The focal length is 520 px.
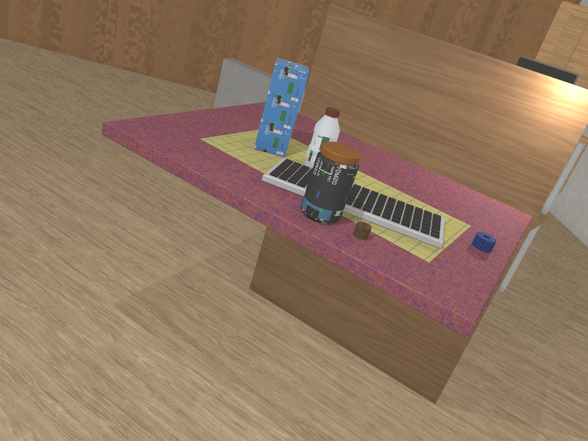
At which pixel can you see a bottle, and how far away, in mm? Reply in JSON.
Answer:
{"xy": [323, 134], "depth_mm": 1095}

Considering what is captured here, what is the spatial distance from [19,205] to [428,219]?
1816mm

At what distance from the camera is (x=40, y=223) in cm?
209.0

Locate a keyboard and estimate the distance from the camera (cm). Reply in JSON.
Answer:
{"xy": [367, 205], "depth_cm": 99.1}

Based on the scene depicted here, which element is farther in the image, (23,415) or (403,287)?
(23,415)

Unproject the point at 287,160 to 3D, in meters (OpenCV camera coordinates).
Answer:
(-0.013, -0.126, 1.090)

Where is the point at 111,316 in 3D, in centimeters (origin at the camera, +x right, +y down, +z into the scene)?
(-60.9, 32.0, 173.3)

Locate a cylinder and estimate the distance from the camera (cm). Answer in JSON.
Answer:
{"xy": [361, 230], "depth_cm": 88.7}

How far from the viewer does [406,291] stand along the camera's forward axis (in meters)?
0.80

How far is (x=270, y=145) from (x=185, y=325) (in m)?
0.90

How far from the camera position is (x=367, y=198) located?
1033 mm

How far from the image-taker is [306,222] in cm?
89.7

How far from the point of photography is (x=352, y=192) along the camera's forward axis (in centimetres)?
103.1

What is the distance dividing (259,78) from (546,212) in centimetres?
162.8

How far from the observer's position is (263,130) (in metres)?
1.12

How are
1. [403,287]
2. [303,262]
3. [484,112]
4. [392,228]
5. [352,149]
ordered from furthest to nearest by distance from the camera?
1. [303,262]
2. [484,112]
3. [392,228]
4. [352,149]
5. [403,287]

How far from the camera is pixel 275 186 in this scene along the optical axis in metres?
1.00

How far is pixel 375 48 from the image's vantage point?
1574 millimetres

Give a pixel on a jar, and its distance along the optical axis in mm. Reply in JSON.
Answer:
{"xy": [330, 182], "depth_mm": 869}

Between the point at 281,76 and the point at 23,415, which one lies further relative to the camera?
the point at 23,415

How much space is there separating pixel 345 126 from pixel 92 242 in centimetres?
111.4
